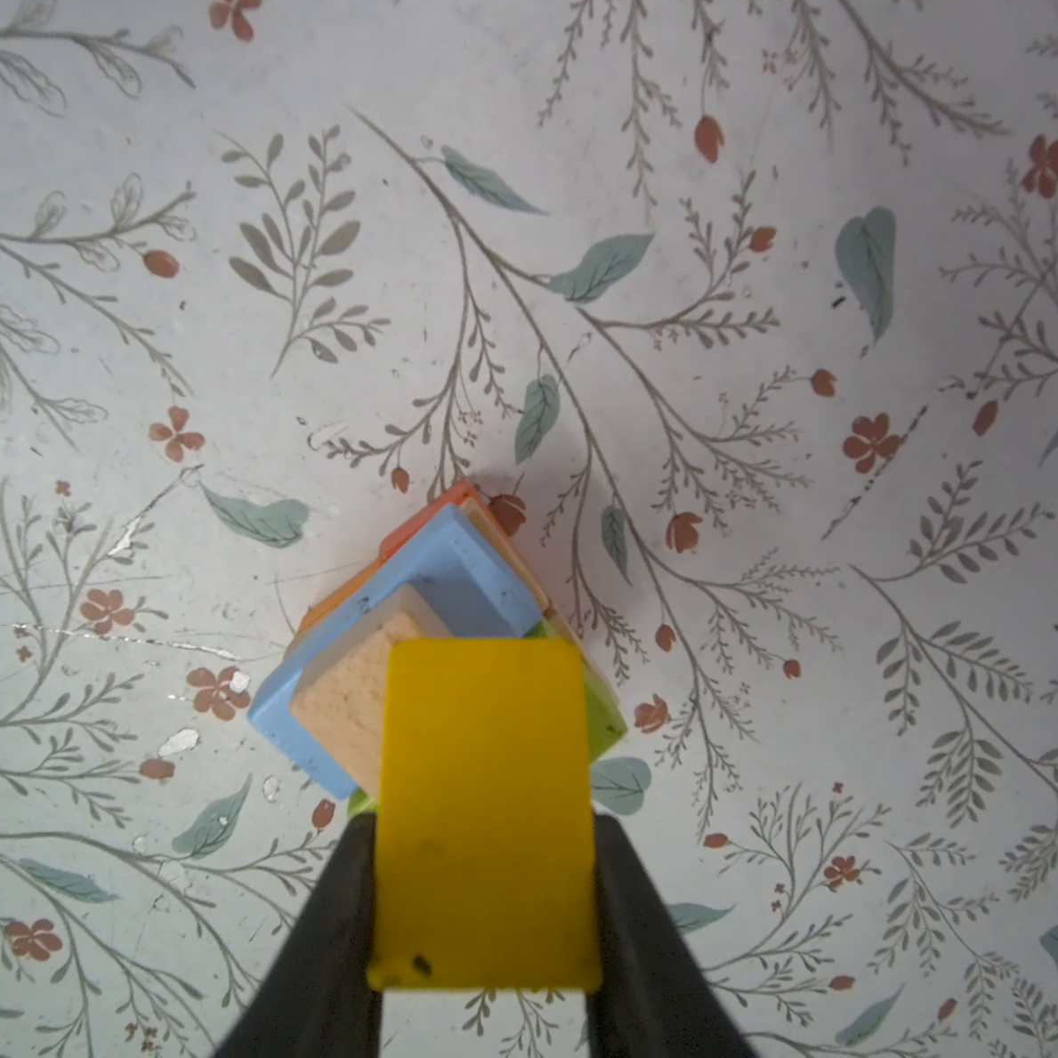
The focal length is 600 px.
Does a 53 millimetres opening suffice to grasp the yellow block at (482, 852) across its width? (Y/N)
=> Y
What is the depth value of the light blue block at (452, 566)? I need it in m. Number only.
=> 0.123
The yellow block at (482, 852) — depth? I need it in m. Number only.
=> 0.079
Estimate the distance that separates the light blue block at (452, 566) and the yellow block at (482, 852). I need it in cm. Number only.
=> 5.5
